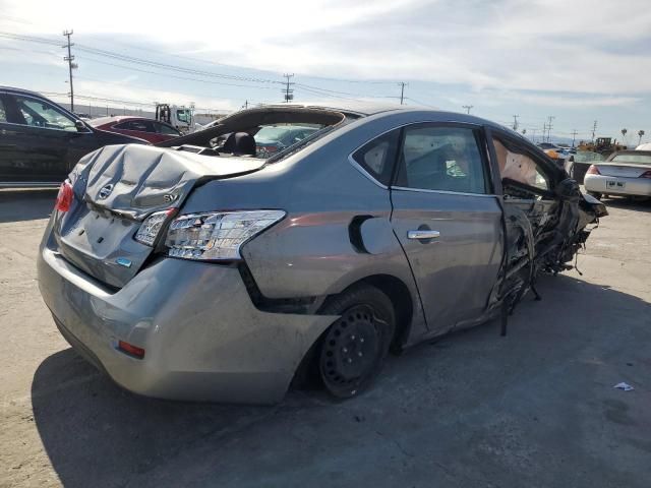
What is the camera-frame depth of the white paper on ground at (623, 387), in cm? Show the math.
Edges: (613, 385), (633, 389)
Actual size across the line of sight ≈ 12.7 cm
Size in pixels = sqrt((633 - 613)^2 + (389 - 385)^2) = 20 px
Focal length ≈ 530 px
Depth = focal length * actual size / size in pixels = 530 * 12.7 / 20 = 336.6 cm
